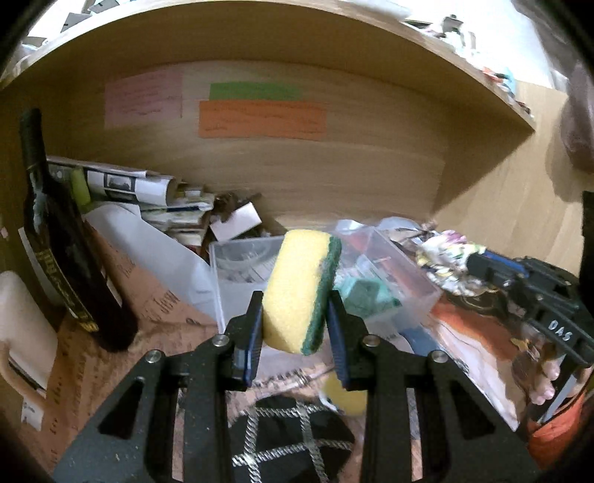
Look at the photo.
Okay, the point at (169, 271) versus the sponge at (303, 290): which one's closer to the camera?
the sponge at (303, 290)

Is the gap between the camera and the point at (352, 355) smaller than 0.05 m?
nope

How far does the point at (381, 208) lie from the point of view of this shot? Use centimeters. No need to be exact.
about 47 cm

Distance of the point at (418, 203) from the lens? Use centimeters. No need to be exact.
about 48 cm

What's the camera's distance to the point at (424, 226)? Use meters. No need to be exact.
about 0.50 m

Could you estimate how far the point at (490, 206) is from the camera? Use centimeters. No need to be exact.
about 33 cm

